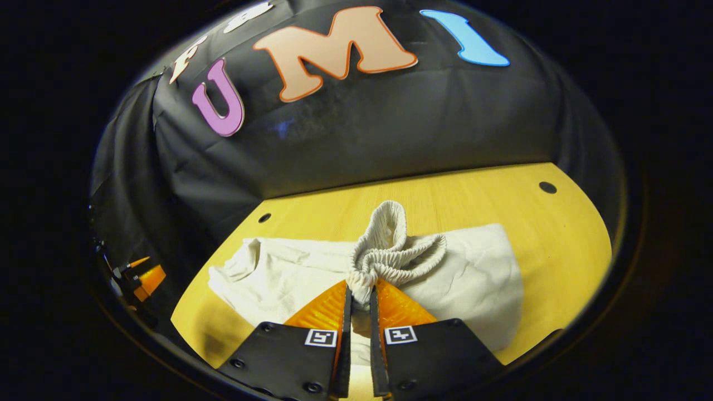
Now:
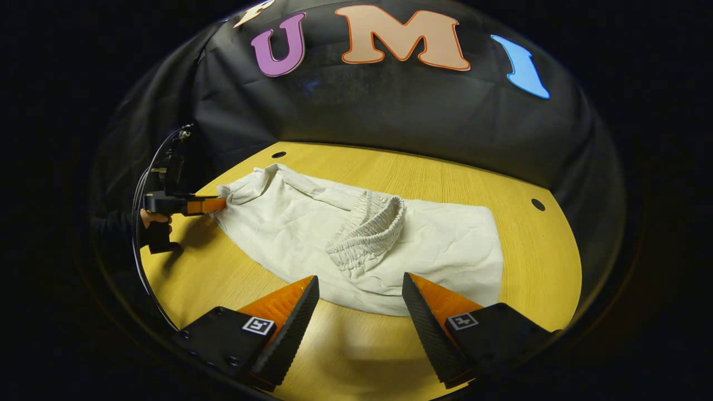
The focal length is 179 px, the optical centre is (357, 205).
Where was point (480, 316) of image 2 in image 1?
on the gripper
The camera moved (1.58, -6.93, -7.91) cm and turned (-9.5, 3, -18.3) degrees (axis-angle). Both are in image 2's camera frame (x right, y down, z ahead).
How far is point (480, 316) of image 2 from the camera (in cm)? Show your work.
Match in image 1: it moves with the camera, so can't triangulate
Depth by eye ≈ 6.1 cm
